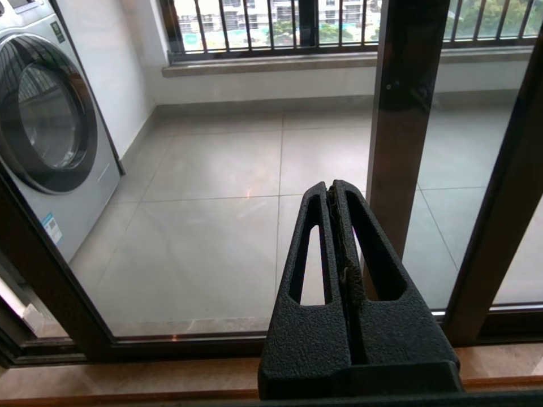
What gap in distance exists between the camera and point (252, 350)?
0.954m

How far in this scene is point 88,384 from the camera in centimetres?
97.8

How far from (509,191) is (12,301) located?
3.967 ft

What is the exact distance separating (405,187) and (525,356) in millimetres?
609

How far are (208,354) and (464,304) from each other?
657 mm

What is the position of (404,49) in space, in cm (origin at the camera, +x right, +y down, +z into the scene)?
(17.3, -20.1, 45.7)

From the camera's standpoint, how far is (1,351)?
98.7 centimetres

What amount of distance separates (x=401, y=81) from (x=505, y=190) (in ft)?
0.948

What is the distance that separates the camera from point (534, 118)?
19.71 inches

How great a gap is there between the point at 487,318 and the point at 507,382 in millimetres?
146

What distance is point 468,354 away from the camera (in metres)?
0.860

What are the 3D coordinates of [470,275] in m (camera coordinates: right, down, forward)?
(0.424, 0.152, 0.735)

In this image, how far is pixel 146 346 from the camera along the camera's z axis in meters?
0.994

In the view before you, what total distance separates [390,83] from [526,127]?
0.227 meters

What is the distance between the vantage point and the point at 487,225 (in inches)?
25.39

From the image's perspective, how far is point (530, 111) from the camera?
494 mm

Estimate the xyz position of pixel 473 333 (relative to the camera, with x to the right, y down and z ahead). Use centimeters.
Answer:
(50.3, 32.5, 86.1)

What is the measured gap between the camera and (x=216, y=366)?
962 millimetres
